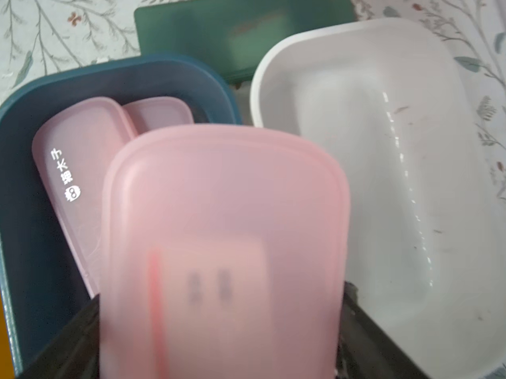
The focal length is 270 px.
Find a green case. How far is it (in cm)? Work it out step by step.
Location: (224, 30)
Edges: (141, 52), (355, 19)
Apparent size = sqrt((355 - 141)^2 + (52 - 19)^2) = 217 px
True size ≈ 20.1 cm
Distance from the camera = focal length * true size / apparent size = 270 * 20.1 / 217 = 25.0 cm
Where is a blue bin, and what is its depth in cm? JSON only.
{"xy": [40, 279], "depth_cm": 18.2}
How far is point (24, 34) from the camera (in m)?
0.242
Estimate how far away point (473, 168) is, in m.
0.205
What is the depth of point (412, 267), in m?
0.250
